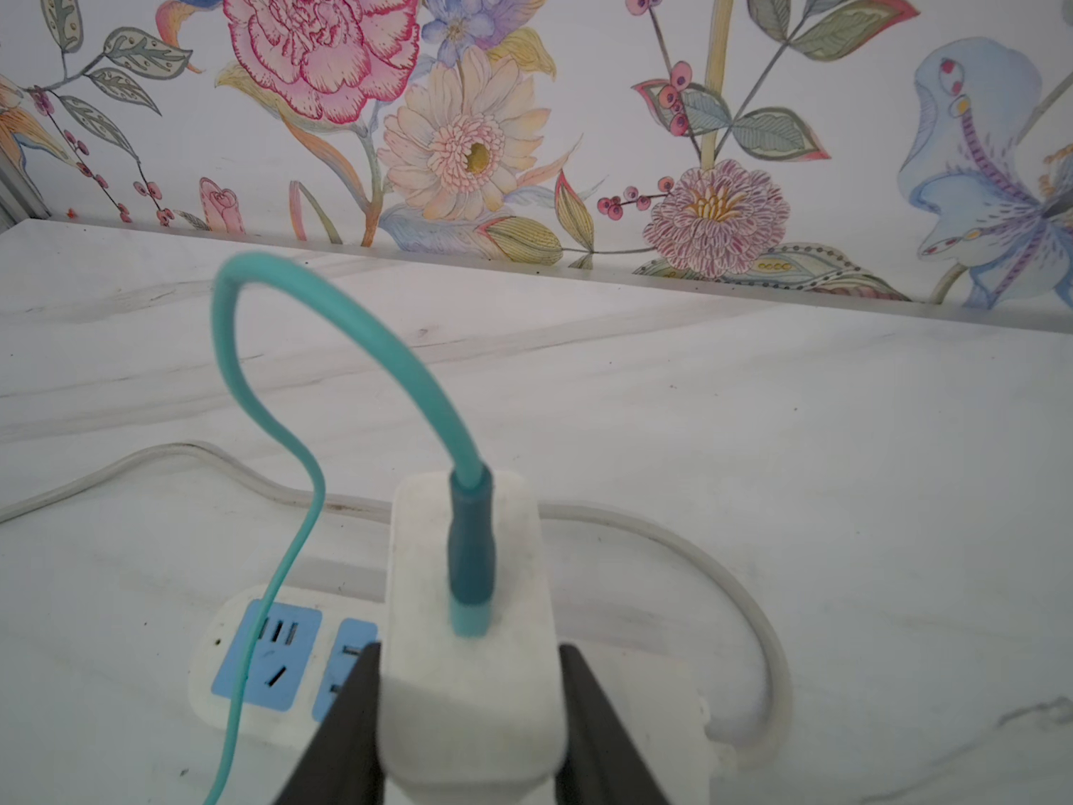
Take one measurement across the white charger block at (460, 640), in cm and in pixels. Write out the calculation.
True span ≈ 2.9 cm
Edges: (384, 640), (557, 640)
Apparent span = 557 - 384 = 173 px
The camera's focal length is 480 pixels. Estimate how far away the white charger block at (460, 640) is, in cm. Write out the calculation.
Distance from the camera = focal length * true span / apparent span = 480 * 2.9 / 173 = 8.0 cm
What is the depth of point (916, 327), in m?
0.30
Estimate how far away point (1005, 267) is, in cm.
31.3
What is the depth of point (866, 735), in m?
0.18
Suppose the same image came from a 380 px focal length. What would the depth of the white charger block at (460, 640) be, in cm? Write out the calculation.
Distance from the camera = focal length * true span / apparent span = 380 * 2.9 / 173 = 6.4 cm
